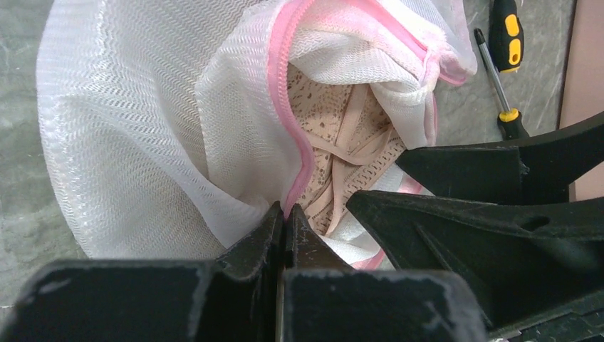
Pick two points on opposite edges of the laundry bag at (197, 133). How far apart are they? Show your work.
Real size ≈ 18.4 cm
Edge pixels: (40, 133), (435, 133)
Size in the image = 435 - 40 = 395 px
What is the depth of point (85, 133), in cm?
9.8
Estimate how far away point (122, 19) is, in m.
0.10
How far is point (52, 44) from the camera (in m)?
0.09
